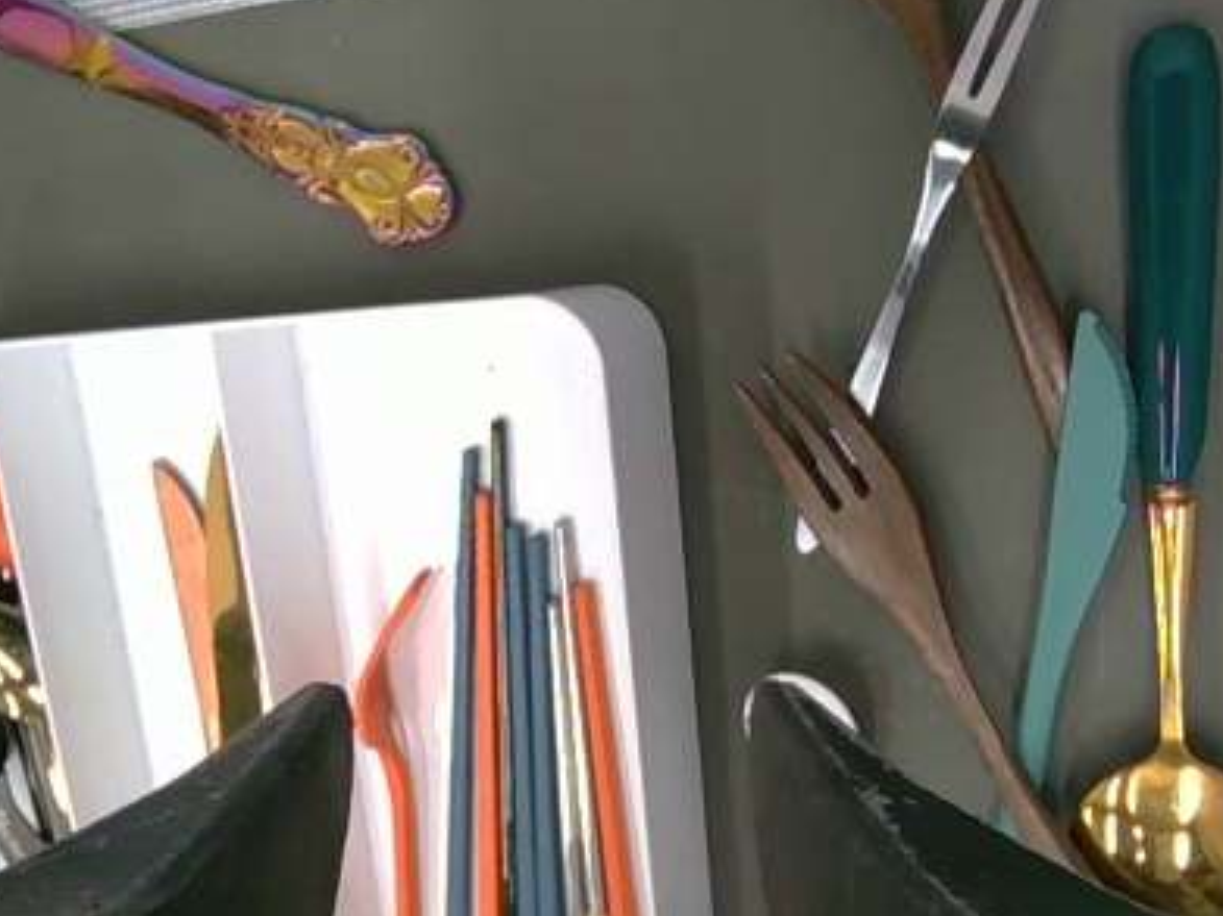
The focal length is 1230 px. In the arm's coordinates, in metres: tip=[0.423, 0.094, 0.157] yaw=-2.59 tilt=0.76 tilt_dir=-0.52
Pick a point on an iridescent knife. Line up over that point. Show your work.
Iridescent knife: pixel (380, 176)
Where the gripper would land: (807, 512)
Gap right in the image ≈ -0.107 m
Gap up in the image ≈ 0.073 m
Image right, in the arm's axes = (cos(yaw), sin(yaw)) = (cos(-2.59), sin(-2.59)) = (-0.852, -0.524)
Image up, in the arm's axes = (-sin(yaw), cos(yaw)) = (0.524, -0.852)
Move = gap right × image right + gap up × image up = -0.107 × (-0.852, -0.524) + 0.073 × (0.524, -0.852) = (0.129, -0.006) m
Target = tip + move = (0.423, 0.094) + (0.129, -0.006) = (0.552, 0.088) m
Distance to move = √(0.129² + (-0.006)²) = 0.129 m
Lined up already (within 0.02 m)? 0.129 ≥ 0.02, so no
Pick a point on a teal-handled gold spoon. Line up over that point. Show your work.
Teal-handled gold spoon: pixel (1174, 833)
Where the gripper would land: (807, 512)
Gap right in the image ≈ 0.080 m
Gap up in the image ≈ -0.061 m
Image right, in the arm's axes = (cos(yaw), sin(yaw)) = (cos(-2.59), sin(-2.59)) = (-0.852, -0.524)
Image up, in the arm's axes = (-sin(yaw), cos(yaw)) = (0.524, -0.852)
Move = gap right × image right + gap up × image up = 0.080 × (-0.852, -0.524) + (-0.061) × (0.524, -0.852) = (-0.100, 0.010) m
Target = tip + move = (0.423, 0.094) + (-0.100, 0.010) = (0.323, 0.104) m
Distance to move = √((-0.100)² + 0.010²) = 0.100 m
Lined up already (within 0.02 m)? 0.100 ≥ 0.02, so no
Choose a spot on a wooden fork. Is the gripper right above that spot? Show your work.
Wooden fork: pixel (852, 495)
Where the gripper would land: (807, 512)
Gap right in the image ≈ 0.010 m
Gap up in the image ≈ 0.005 m
Image right, in the arm's axes = (cos(yaw), sin(yaw)) = (cos(-2.59), sin(-2.59)) = (-0.852, -0.524)
Image up, in the arm's axes = (-sin(yaw), cos(yaw)) = (0.524, -0.852)
Move = gap right × image right + gap up × image up = 0.010 × (-0.852, -0.524) + 0.005 × (0.524, -0.852) = (-0.006, -0.010) m
Target = tip + move = (0.423, 0.094) + (-0.006, -0.010) = (0.417, 0.084) m
Distance to move = √((-0.006)² + (-0.010)²) = 0.012 m
Lined up (within 0.02 m)? 0.012 < 0.02, so yes
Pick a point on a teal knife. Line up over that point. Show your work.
Teal knife: pixel (1096, 436)
Where the gripper would land: (807, 512)
Gap right in the image ≈ 0.057 m
Gap up in the image ≈ 0.020 m
Image right, in the arm's axes = (cos(yaw), sin(yaw)) = (cos(-2.59), sin(-2.59)) = (-0.852, -0.524)
Image up, in the arm's axes = (-sin(yaw), cos(yaw)) = (0.524, -0.852)
Move = gap right × image right + gap up × image up = 0.057 × (-0.852, -0.524) + 0.020 × (0.524, -0.852) = (-0.038, -0.047) m
Target = tip + move = (0.423, 0.094) + (-0.038, -0.047) = (0.385, 0.047) m
Distance to move = √((-0.038)² + (-0.047)²) = 0.060 m
Lined up already (within 0.02 m)? 0.060 ≥ 0.02, so no
